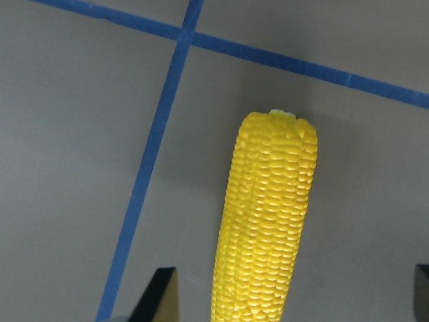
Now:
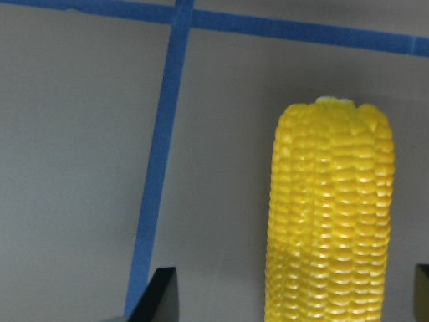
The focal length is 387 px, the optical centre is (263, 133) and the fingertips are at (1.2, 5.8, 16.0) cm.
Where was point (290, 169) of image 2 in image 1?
[244, 156]
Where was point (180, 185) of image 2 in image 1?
[168, 159]
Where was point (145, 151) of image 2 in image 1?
[146, 131]
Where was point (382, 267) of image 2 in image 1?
[297, 229]
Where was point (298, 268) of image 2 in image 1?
[240, 222]
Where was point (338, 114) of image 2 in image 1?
[279, 122]
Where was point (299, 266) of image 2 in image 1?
[240, 221]
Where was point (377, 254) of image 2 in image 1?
[294, 220]
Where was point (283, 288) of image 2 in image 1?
[229, 235]
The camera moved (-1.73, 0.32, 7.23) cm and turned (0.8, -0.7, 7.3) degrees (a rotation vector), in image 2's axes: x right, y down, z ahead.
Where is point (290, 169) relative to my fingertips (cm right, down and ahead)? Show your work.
Match in image 1: (244, 156)
Lens distortion: small
Corrected for the turn = (244, 156) rotated by (-0.8, 0.7, -7.3) degrees = (252, 163)
Shift in x = 252 - 290 = -38 px
Pixels from centre = 252 - 263 = -11 px
Depth = (focal length * move right - pixels from centre * move ahead) / shift = (387 * (-1.73) - (-11) * 7.23) / (-38) = (-669.51 - (-79.53)) / (-38) = -589.98 / (-38) = 15.5 cm
Right of the camera = (x - centre x) * depth / focal length = (290 - 263) * 15.5 / 387 = 1.1 cm
Down from the camera = (y - centre y) * depth / focal length = (169 - 133) * 15.5 / 387 = 1.4 cm
Offset = (right, down, depth) - fingertips = (1.1, 1.4, 15.5) - (1.2, 5.8, 16.0) = (-0.1, -4.4, -0.5) cm
Would closing now pinch that exact spot? no
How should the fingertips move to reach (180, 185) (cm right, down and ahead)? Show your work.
Match in image 1: (168, 159)
Lens distortion: small
Corrected for the turn = (168, 159) rotated by (-0.8, 0.7, -7.3) degrees = (177, 176)
Shift in y = 176 - 185 = -9 px, too small to triangulate
Estimated depth: about 19.6 cm
Right of the camera = (x - centre x) * depth / focal length = (180 - 263) * 19.6 / 387 = -4.2 cm
Down from the camera = (y - centre y) * depth / focal length = (185 - 133) * 19.6 / 387 = 2.6 cm
Offset = (right, down, depth) - fingertips = (-4.2, 2.6, 19.6) - (1.2, 5.8, 16.0) = (-5.4, -3.2, 3.6) cm
Would closing now pinch that exact spot? no
